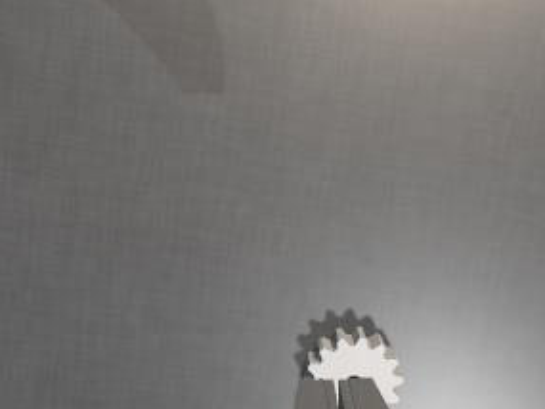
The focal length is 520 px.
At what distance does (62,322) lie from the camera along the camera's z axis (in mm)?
249

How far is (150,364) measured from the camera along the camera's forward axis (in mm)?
251

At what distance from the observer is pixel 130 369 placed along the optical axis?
0.252m

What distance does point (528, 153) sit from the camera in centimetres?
23.0

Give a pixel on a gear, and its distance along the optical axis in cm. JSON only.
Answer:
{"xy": [356, 360], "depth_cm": 23.4}

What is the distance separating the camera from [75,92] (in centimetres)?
23.2

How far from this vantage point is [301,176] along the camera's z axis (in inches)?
9.24

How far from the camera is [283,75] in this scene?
228mm

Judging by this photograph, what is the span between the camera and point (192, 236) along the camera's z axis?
0.241m
